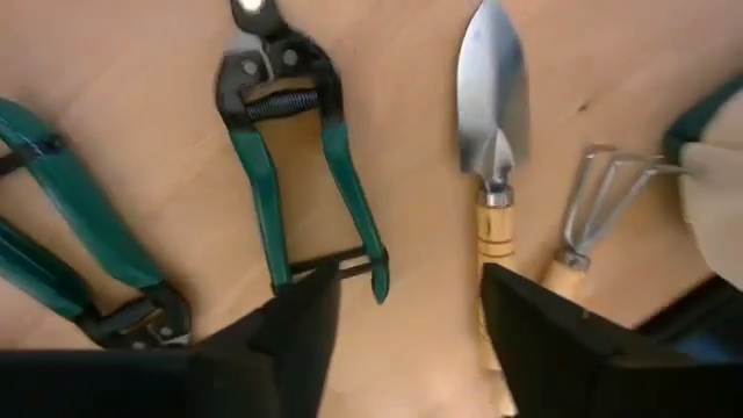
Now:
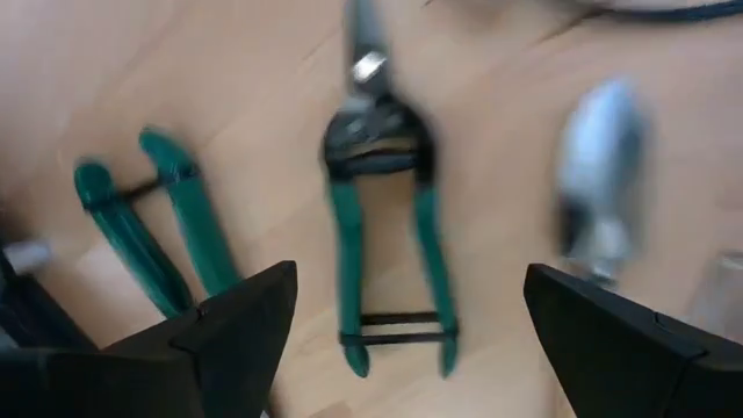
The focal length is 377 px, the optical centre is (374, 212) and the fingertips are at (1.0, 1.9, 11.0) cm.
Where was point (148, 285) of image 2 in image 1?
[30, 285]
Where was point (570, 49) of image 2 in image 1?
out of view
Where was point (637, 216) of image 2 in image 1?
[524, 128]
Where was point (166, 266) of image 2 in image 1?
[51, 260]
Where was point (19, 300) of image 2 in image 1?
out of view
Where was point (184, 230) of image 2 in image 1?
[64, 214]
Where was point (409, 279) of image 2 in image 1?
[329, 220]
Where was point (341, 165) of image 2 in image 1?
[239, 112]
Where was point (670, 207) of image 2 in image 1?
[543, 116]
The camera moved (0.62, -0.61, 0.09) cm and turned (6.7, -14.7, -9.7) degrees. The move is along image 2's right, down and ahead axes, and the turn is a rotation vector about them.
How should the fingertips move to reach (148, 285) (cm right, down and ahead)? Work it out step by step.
Same point in image 1: (30, 285)
Lens distortion: small
Corrected for the turn = (30, 285) rotated by (-6.7, 14.7, 9.7) degrees = (163, 272)
Parallax in x = 163 - 148 = 15 px
Pixels from centre = 163 - 374 = -211 px
Depth = (focal length * move right - pixels from centre * move ahead) / parallax = (377 * 0.62 - (-211) * 0.09) / 15 = (233.74 - (-18.99)) / 15 = 252.73 / 15 = 16.8 cm
Right of the camera ≈ -10.2 cm
Down from the camera ≈ 3.3 cm
From the fingertips = (right, down, depth) - fingertips = (-10.2, 3.3, 16.8) - (1.0, 1.9, 11.0) = (-11.2, 1.4, 5.8) cm
Between the fingers? no
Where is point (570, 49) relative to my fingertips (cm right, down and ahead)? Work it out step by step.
Same point in image 1: out of view, so can't triangulate
Estimated depth ≈ 13.1 cm
Right of the camera = (x - centre x) * depth / focal length = (570 - 374) * 13.1 / 377 = 6.8 cm
Down from the camera = (y - centre y) * depth / focal length = (49 - 212) * 13.1 / 377 = -5.7 cm
From the fingertips = (right, down, depth) - fingertips = (6.8, -5.7, 13.1) - (1.0, 1.9, 11.0) = (5.8, -7.6, 2.1) cm
Between the fingers? no
